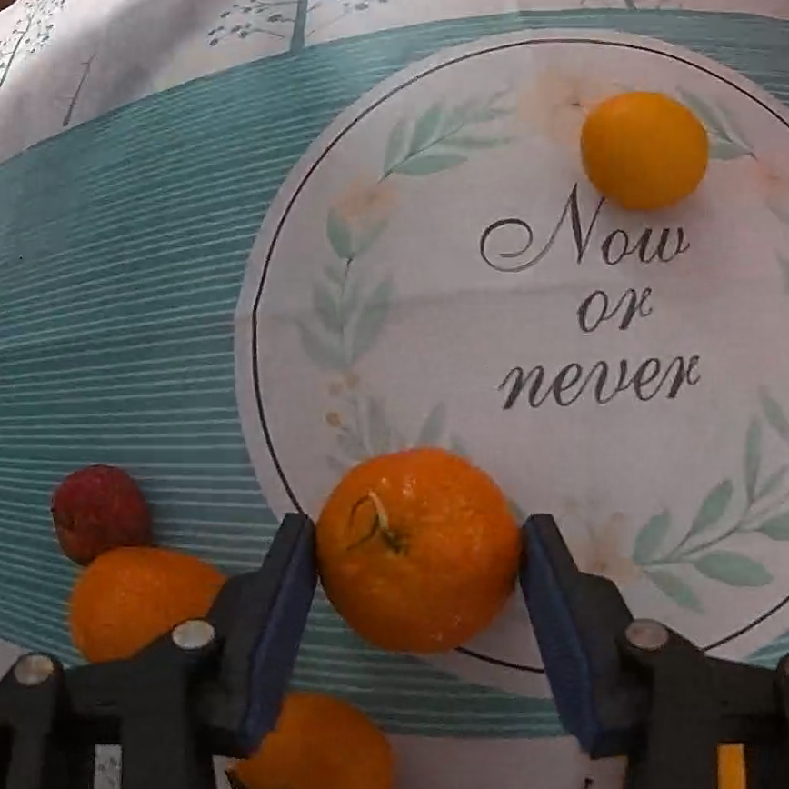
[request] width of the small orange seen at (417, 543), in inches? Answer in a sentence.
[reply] The span of the small orange seen at (417, 543) from edge to edge is 1.7 inches.
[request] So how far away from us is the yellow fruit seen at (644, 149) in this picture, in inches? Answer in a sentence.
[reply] The range from the camera to the yellow fruit seen at (644, 149) is 4.7 inches.
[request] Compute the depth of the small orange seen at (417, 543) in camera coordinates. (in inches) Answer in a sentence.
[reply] The small orange seen at (417, 543) lies at roughly 4.0 inches from the camera.
